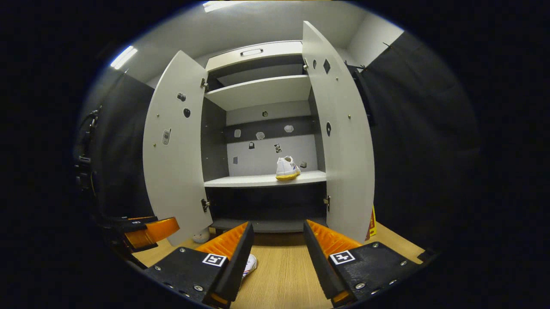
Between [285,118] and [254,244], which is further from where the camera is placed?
[285,118]

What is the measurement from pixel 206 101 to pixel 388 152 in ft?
3.938

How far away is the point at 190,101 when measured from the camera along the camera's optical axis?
425 mm

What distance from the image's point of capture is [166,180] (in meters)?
0.315

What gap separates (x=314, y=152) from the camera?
744 millimetres

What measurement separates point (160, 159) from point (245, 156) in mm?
513

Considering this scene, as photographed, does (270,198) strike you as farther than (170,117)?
Yes

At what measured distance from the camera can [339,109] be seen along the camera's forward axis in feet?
0.870

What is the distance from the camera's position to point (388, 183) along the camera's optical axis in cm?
72.3

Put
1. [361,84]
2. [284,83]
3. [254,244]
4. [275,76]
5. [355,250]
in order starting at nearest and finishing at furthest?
1. [355,250]
2. [254,244]
3. [284,83]
4. [275,76]
5. [361,84]

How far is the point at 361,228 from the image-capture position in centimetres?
18.2

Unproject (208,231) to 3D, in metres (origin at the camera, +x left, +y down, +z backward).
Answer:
(0.297, 0.372, -0.469)

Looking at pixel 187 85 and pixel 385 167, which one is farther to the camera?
pixel 385 167

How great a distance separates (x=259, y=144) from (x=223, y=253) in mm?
723

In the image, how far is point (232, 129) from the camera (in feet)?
2.627

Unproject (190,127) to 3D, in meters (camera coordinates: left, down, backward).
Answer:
(0.328, -0.132, -0.448)

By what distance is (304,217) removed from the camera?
1.676 ft

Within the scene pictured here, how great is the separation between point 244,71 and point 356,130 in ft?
2.283

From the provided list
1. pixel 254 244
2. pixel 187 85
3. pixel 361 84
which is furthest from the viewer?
pixel 361 84

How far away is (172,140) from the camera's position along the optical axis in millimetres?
353

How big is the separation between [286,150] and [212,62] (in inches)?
28.10

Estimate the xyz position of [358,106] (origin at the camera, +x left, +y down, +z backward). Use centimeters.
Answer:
(-13.5, -9.5, -18.1)

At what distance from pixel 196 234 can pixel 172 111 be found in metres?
0.539
